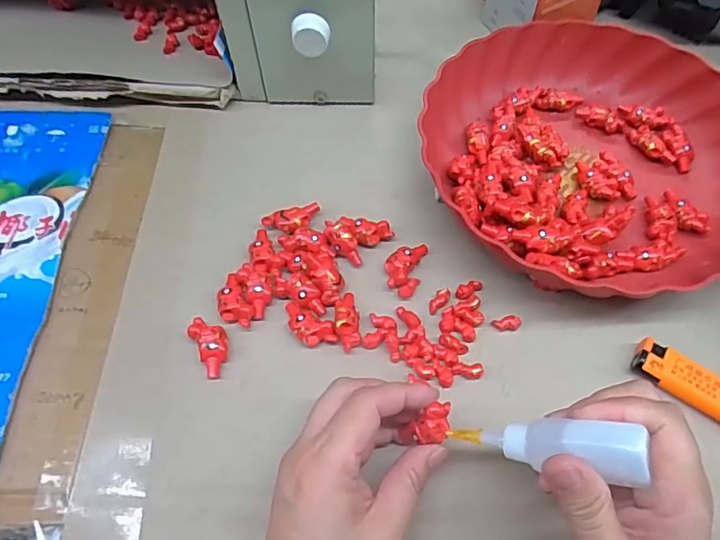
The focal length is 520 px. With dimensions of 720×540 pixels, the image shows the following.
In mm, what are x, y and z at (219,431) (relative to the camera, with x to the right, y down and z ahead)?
(-77, 90, 299)

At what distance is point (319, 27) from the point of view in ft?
1.168

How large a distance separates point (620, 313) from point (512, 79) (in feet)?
0.719

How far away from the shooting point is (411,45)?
0.483 metres

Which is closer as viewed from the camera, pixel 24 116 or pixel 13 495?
pixel 13 495

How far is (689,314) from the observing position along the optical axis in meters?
0.326

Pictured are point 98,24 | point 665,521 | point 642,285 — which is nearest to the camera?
point 665,521

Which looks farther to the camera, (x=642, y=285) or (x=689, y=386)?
(x=642, y=285)

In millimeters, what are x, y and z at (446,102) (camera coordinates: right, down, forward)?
(67, -129, 400)

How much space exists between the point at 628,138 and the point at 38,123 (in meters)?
0.457

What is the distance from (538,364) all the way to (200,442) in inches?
7.89

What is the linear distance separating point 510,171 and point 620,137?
4.73 inches

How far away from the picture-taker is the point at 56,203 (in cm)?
37.9

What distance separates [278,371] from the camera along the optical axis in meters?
0.314

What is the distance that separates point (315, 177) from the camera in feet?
1.308

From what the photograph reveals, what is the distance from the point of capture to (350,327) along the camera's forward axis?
316mm

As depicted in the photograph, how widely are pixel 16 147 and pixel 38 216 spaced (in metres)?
0.072

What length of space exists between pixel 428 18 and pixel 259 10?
0.198 meters

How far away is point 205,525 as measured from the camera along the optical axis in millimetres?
279

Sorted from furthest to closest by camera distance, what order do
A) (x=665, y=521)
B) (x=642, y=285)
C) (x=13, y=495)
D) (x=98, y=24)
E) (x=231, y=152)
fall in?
(x=98, y=24)
(x=231, y=152)
(x=642, y=285)
(x=13, y=495)
(x=665, y=521)

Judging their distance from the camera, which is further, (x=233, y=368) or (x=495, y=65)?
(x=495, y=65)

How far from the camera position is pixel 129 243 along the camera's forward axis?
366mm

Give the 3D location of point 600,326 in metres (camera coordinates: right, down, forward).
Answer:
(0.154, 0.036, 0.322)
